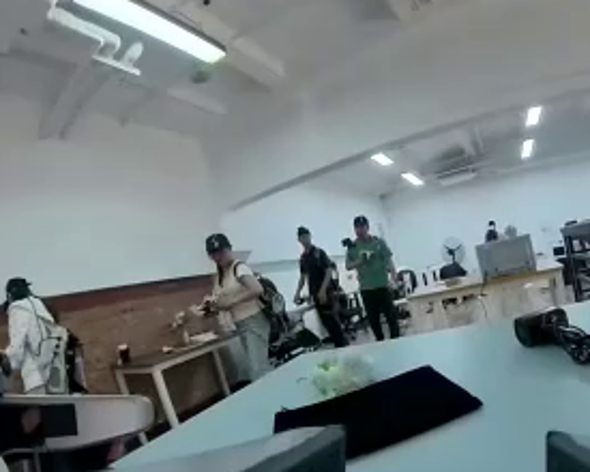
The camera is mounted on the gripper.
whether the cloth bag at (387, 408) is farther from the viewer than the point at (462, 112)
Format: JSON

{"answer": false}

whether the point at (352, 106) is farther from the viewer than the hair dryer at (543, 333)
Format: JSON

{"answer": true}

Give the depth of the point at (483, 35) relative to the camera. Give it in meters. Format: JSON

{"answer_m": 2.343}

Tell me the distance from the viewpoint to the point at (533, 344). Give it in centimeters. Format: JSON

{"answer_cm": 52.3}

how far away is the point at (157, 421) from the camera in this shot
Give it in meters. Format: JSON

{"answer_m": 2.960}

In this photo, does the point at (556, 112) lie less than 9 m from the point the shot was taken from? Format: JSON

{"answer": true}

